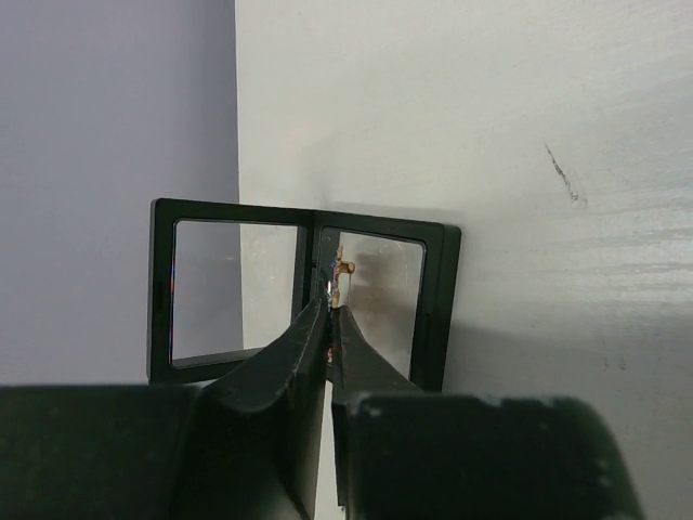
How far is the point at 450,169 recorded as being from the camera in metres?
0.140

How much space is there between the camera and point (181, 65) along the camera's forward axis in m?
0.277

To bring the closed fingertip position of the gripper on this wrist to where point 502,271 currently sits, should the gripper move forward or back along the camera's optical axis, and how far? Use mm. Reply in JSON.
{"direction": "back", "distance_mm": 24}

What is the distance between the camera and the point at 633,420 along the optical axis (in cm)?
9.9

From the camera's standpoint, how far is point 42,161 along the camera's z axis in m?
0.231

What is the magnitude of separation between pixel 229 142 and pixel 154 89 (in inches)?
2.21

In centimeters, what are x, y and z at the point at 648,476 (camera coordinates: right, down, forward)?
(7.0, 4.8, 9.6)

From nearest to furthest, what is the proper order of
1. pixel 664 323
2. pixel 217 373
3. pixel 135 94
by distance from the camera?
pixel 664 323 → pixel 217 373 → pixel 135 94

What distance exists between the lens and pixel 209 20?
11.36 inches

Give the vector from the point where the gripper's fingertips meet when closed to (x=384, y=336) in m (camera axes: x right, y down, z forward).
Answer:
(0.021, 0.010, 0.015)

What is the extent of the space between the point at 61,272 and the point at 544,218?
0.247 m

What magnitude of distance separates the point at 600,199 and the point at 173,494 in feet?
0.363

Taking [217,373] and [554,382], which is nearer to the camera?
[554,382]

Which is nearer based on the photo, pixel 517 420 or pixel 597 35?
pixel 517 420

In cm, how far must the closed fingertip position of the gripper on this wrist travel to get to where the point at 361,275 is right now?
3.1

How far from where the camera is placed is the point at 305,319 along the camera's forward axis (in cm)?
12.4

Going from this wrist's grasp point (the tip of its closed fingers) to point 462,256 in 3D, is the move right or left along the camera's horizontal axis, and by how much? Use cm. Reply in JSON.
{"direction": "right", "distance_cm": 4.3}

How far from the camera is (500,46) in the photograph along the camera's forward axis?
0.410ft

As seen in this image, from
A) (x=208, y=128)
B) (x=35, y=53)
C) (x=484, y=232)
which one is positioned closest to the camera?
(x=484, y=232)

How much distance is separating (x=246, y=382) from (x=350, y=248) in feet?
0.353

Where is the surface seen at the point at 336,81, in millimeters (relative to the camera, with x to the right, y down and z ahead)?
(-4, -81, 188)

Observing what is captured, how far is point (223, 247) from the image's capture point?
0.955ft

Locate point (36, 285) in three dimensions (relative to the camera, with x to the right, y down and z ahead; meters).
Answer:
(-0.168, 0.011, 0.230)

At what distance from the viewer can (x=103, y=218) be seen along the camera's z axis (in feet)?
0.821

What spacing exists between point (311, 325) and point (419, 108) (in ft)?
0.285

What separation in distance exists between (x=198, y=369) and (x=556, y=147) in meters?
0.152

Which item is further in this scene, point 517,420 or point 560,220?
point 560,220
